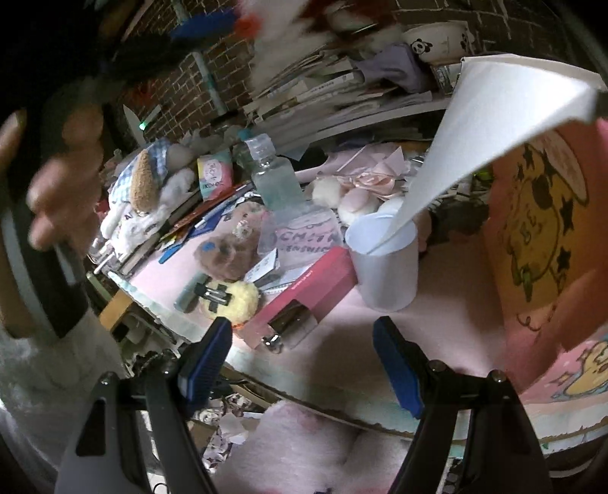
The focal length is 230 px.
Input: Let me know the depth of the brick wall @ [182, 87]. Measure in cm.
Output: 70.8
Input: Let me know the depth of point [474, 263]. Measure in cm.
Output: 13.7
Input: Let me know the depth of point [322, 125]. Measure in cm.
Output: 30.5
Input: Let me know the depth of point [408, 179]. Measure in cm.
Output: 24.2
